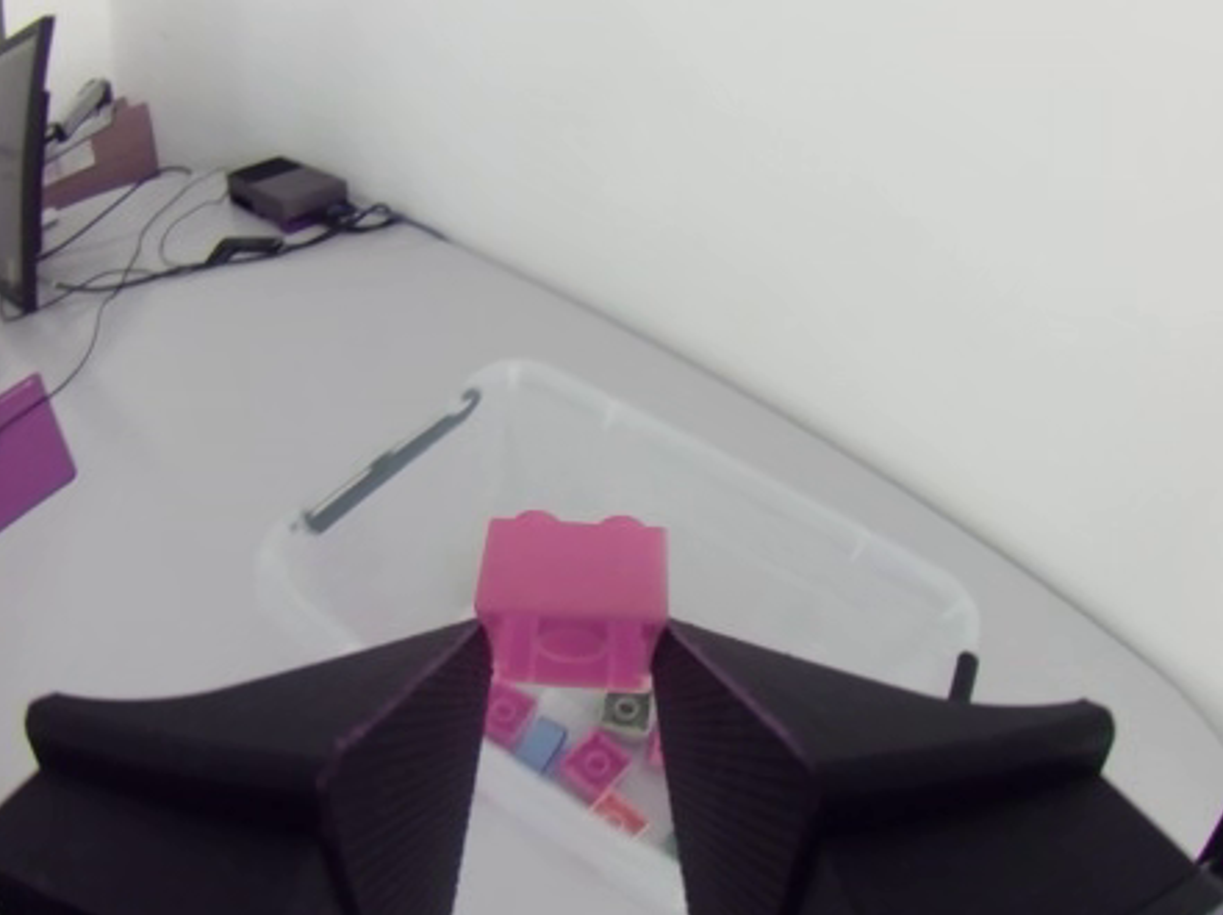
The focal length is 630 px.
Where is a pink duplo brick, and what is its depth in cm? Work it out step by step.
Pixel: (569, 591)
Edge pixels: (479, 592), (666, 607)
Size in pixels = √((666 − 479)² + (607 − 592)²) = 188 px
True size ≈ 3.1 cm
Depth = focal length × true size ÷ size in pixels = 630 × 3.1 ÷ 188 = 10.4 cm
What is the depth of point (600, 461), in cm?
32.7
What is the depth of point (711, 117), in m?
0.51
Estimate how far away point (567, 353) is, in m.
0.65
